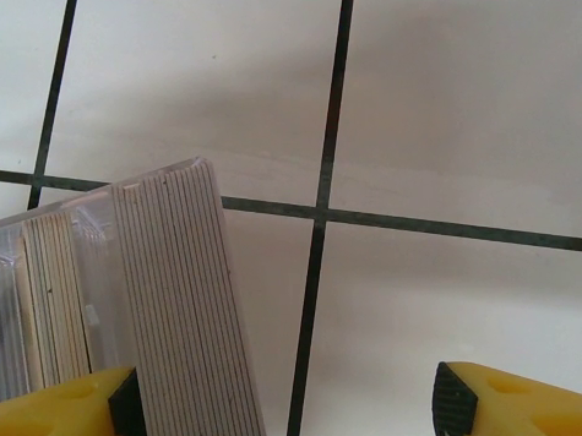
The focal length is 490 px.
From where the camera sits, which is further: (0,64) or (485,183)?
(0,64)

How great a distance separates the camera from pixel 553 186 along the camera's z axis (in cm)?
14.7

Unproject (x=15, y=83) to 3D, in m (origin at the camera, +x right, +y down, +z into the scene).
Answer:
(-0.100, -0.049, 0.171)

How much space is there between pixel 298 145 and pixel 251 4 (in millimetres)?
53

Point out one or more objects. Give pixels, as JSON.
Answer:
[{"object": "credit cards", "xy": [186, 328]}]

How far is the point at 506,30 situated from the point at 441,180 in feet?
0.174

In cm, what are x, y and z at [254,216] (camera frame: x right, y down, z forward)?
(-1.2, -0.1, 15.7)

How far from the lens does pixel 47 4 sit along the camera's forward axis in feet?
0.569

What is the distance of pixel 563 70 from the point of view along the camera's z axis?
0.151m

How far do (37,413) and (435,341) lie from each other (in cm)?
11.1

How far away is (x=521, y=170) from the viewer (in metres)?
0.149

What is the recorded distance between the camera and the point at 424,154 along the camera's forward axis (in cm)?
15.3

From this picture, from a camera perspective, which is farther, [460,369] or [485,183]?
[485,183]

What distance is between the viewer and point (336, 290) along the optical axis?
0.151 metres

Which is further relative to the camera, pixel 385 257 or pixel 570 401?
pixel 385 257

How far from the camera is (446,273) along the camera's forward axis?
0.486ft

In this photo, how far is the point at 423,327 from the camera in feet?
0.483

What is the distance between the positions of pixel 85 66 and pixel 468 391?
6.26 inches
